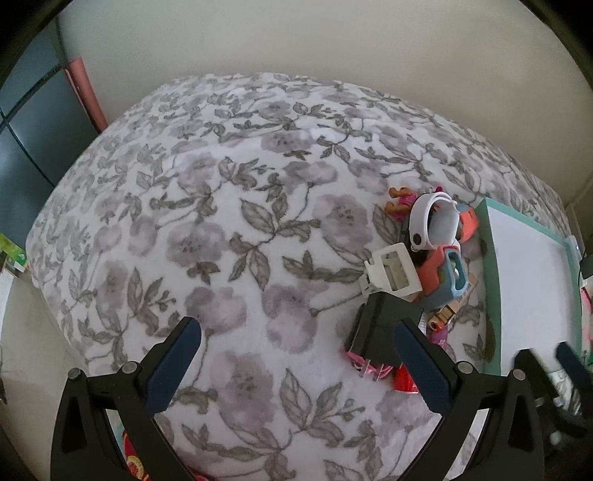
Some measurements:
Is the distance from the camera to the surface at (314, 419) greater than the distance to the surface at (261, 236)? no
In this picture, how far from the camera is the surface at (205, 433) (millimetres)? 148 millimetres
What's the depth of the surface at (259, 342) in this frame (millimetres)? 189 millimetres
